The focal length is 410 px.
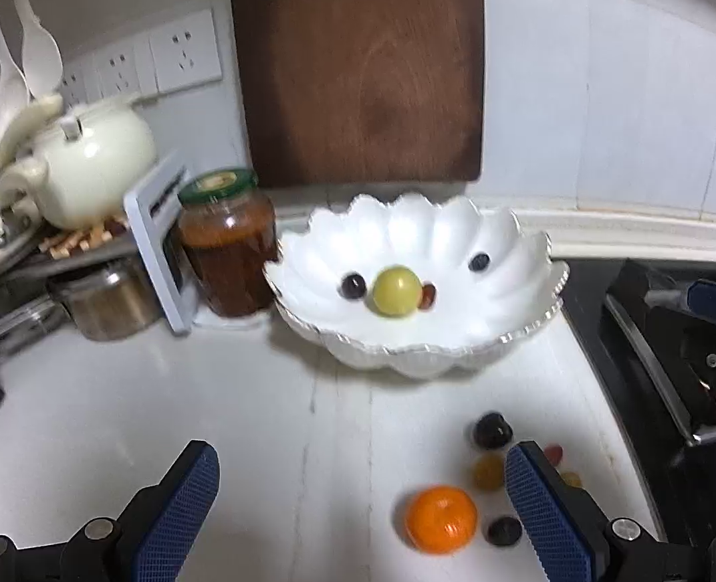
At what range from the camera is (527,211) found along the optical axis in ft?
1.682

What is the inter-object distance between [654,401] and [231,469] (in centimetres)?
36.4

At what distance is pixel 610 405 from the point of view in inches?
11.67

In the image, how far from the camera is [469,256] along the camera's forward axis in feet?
1.552

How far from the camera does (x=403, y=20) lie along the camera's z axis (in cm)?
36.6

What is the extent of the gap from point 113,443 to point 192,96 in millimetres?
399

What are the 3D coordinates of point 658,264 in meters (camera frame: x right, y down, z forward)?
(0.416, -0.048, 0.460)

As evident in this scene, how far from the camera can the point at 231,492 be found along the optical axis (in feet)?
0.873

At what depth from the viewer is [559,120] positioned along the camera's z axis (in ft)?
1.459

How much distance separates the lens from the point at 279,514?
25.0 centimetres

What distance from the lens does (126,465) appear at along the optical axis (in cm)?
28.6

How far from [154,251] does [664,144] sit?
65.2cm

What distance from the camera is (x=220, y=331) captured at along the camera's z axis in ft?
1.385

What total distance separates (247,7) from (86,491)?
19.52 inches

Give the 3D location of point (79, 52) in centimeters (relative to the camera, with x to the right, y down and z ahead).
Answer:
(-36.3, -32.7, 38.2)

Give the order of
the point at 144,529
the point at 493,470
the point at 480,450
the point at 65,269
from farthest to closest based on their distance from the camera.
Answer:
the point at 65,269 → the point at 480,450 → the point at 493,470 → the point at 144,529

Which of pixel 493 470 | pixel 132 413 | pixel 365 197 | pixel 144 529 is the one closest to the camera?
pixel 144 529

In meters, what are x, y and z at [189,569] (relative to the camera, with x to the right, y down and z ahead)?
(-0.116, 0.184, 0.213)

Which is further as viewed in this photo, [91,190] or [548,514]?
[91,190]

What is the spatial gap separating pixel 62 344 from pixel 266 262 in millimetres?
315

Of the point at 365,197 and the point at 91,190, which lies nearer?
the point at 91,190

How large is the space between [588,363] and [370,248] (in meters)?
0.277
